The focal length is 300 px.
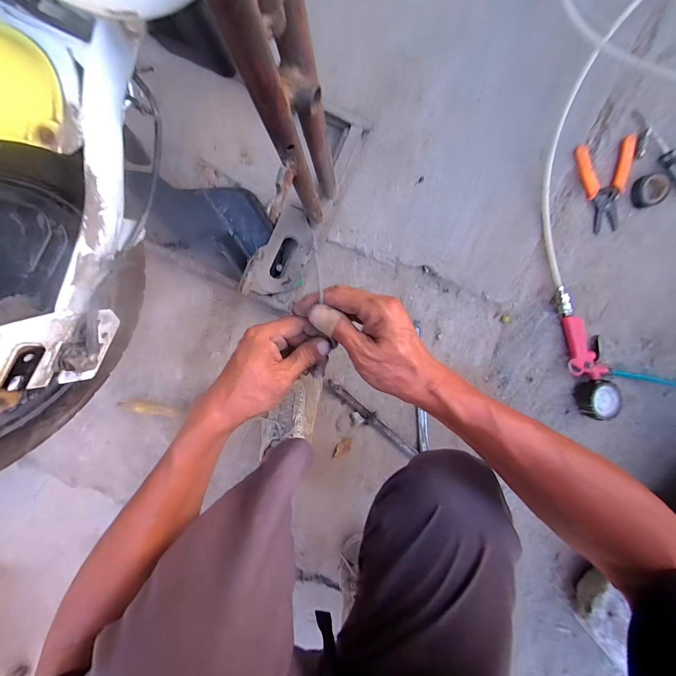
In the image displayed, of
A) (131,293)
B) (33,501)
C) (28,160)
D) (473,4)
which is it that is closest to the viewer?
(28,160)

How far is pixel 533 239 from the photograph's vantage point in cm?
54.8

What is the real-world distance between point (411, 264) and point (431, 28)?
1.247ft

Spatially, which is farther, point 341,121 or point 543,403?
point 543,403

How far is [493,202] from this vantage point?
0.533 m

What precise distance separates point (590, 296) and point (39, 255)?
800 mm

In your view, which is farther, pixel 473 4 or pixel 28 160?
pixel 473 4

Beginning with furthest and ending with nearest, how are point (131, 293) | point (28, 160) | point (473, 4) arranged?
point (473, 4) > point (131, 293) > point (28, 160)

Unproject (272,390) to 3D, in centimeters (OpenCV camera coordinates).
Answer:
(-6.2, 5.0, 28.8)

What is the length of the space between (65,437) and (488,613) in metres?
0.744

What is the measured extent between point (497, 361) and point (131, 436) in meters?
0.735

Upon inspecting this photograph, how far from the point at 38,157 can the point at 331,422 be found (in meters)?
0.526

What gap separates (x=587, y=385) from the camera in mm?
565

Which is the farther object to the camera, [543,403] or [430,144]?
[543,403]

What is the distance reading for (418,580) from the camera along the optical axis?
300 millimetres

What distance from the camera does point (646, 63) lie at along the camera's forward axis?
0.503 m

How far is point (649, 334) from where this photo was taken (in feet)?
1.922

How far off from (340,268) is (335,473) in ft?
1.313

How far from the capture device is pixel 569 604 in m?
0.632

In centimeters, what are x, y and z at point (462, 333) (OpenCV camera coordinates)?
(24.0, -1.0, 58.7)

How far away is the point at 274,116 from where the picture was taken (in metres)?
0.234

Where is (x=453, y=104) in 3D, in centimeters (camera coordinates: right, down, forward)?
(19.9, -40.3, 52.2)

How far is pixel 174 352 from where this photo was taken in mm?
580
